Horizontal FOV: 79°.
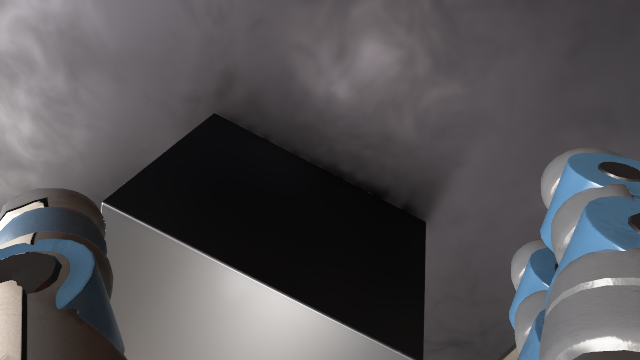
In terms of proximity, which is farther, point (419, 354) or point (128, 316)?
point (128, 316)

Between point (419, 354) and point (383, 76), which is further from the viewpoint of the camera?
point (383, 76)

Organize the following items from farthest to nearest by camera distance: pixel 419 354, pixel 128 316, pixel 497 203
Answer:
pixel 497 203 > pixel 128 316 > pixel 419 354

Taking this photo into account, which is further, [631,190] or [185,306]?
[185,306]

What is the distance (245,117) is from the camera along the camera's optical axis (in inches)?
14.96

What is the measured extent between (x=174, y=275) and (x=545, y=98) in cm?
31.2

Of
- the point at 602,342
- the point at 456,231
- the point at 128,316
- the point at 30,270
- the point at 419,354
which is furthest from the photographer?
the point at 456,231

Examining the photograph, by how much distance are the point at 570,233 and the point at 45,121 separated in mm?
524

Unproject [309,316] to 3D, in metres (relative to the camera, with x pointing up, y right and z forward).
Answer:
(-0.092, -0.007, 0.262)

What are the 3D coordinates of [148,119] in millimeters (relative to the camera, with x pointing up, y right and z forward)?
(64, -181, 409)

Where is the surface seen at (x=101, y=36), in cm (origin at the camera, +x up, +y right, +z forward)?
(13.8, -20.9, 37.2)

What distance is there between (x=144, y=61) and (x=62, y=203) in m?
0.318

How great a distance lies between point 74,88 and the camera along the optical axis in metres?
0.412

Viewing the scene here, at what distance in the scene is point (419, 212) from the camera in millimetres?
388

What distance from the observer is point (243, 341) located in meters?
0.296

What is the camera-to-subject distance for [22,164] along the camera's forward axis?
49.3 centimetres

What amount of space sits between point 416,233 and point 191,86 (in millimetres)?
259

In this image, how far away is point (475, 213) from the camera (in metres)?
0.374

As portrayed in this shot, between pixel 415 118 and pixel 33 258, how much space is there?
1.007 ft

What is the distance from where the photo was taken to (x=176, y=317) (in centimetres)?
30.1

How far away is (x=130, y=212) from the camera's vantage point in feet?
0.841

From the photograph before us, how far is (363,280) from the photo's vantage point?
0.295m

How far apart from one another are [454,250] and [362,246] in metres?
0.131
